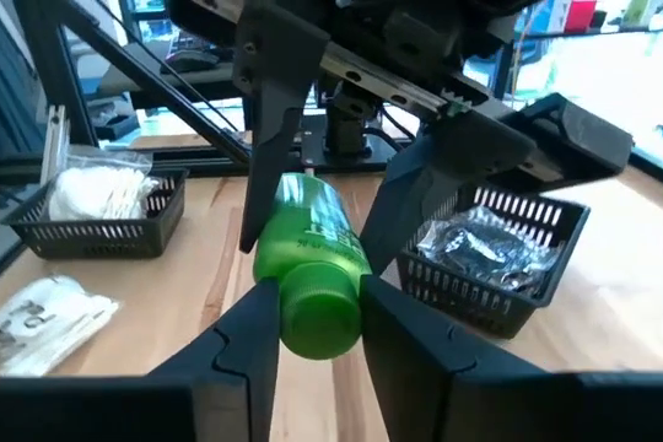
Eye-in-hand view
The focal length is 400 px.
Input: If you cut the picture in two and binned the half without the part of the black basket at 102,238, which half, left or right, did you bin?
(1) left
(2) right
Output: (2)
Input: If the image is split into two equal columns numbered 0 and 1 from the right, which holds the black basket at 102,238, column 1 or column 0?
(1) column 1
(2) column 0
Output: (1)
